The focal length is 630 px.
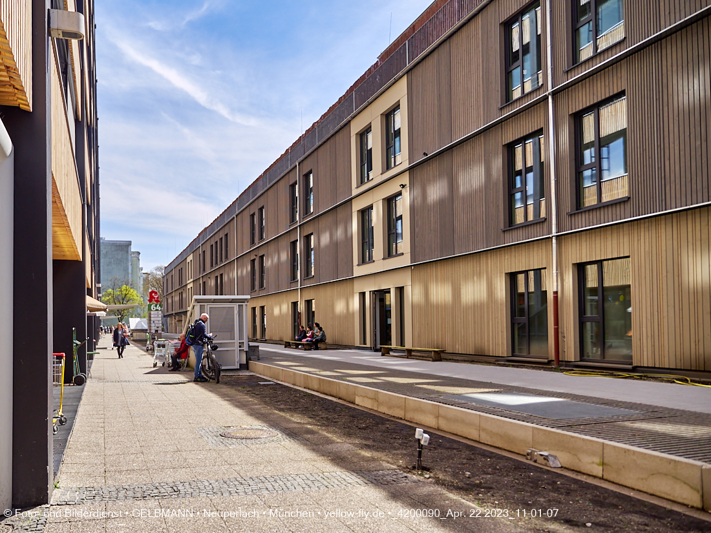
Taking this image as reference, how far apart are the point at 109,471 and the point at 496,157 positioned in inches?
555

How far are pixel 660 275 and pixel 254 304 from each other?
35.5 m

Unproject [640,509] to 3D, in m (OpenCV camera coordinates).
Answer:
(2.24, 1.91, 4.91)

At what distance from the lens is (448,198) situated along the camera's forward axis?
20042 millimetres

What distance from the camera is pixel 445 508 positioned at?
491 centimetres

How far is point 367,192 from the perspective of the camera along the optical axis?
26716 millimetres

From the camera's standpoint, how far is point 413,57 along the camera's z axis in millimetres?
22532

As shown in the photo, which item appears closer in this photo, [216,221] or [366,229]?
[366,229]

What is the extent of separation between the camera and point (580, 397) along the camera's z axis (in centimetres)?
953

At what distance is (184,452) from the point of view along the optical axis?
22.9ft

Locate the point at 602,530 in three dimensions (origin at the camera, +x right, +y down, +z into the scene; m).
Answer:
(1.74, 1.85, 4.41)

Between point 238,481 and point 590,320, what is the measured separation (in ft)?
35.8

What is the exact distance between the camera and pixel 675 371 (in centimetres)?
1207

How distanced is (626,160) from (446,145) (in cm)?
725

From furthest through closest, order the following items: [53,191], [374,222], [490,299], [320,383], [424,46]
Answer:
[374,222]
[424,46]
[490,299]
[320,383]
[53,191]

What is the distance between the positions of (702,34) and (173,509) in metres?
12.3

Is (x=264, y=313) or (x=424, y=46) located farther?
(x=264, y=313)

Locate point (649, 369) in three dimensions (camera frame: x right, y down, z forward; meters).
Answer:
(5.94, 2.08, 12.66)

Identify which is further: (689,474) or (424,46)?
(424,46)

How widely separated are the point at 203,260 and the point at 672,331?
58458mm

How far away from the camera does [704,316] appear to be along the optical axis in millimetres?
11525

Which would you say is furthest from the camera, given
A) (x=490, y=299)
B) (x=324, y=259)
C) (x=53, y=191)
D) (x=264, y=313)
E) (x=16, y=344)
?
(x=264, y=313)

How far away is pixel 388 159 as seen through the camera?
25241 millimetres
